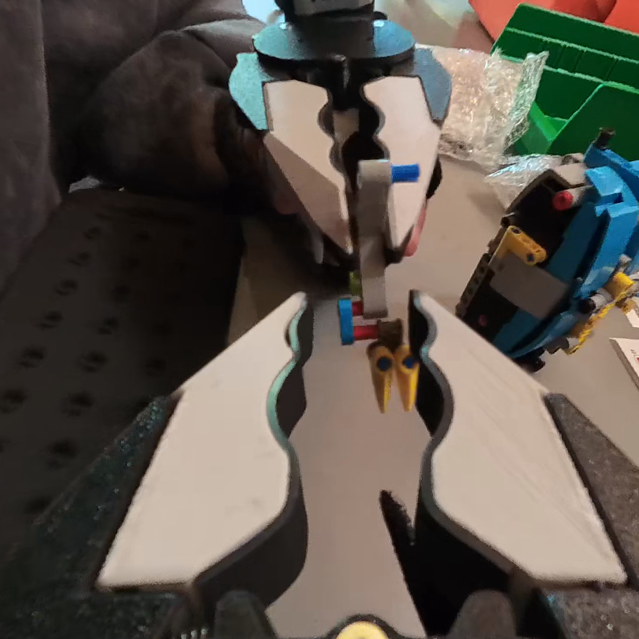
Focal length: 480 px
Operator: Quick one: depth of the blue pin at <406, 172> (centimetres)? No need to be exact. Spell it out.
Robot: Thirteen centimetres.
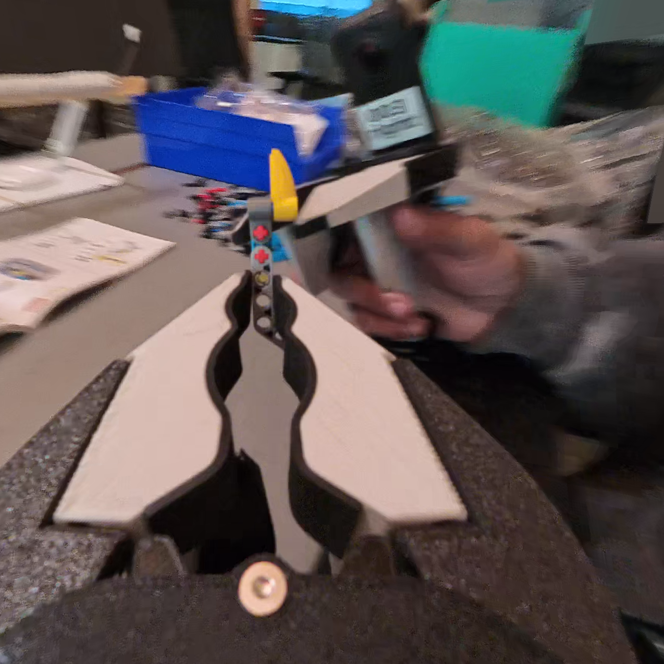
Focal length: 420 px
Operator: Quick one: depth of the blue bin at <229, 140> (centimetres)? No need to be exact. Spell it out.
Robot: Fifty-eight centimetres.
